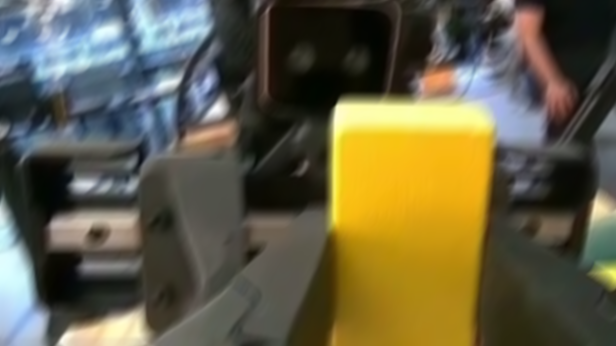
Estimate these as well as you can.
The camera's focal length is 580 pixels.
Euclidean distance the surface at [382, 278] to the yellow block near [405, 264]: 0.5 centimeters
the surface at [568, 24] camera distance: 207.7 centimeters
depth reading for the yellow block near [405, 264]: 10.1 centimeters
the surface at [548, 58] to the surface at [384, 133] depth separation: 204.0 centimeters
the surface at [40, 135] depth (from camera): 376.3 centimeters
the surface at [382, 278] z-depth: 10.2 centimeters
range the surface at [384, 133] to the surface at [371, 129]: 0.2 centimeters
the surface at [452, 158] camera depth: 9.4 centimeters
